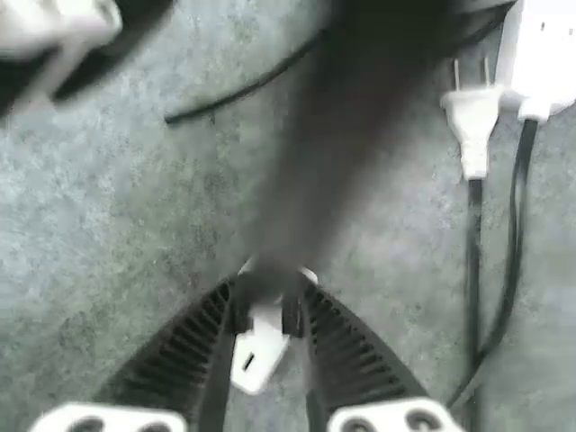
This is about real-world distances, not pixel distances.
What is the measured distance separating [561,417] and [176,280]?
16.5 centimetres

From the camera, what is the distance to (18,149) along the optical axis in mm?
175

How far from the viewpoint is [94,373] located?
0.533 ft

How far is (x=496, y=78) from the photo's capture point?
7.37 inches

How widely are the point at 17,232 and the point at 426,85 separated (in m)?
0.19

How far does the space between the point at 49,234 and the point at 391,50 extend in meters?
0.17

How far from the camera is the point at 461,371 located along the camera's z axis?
168 mm

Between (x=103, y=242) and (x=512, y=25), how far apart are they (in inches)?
7.81

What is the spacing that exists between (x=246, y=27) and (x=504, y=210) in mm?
144

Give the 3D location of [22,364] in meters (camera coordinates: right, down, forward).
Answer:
(-0.104, 0.061, 0.163)

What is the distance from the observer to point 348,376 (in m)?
0.09

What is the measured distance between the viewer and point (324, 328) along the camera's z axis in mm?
104

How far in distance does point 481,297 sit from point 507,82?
0.09 m

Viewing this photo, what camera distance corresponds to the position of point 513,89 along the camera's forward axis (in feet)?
0.58

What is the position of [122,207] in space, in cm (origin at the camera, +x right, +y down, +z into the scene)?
(-6.8, -0.2, 17.3)

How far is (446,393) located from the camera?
6.53 inches

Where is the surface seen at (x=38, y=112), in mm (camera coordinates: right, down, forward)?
(-107, -43, 178)

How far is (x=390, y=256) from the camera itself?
0.18 m
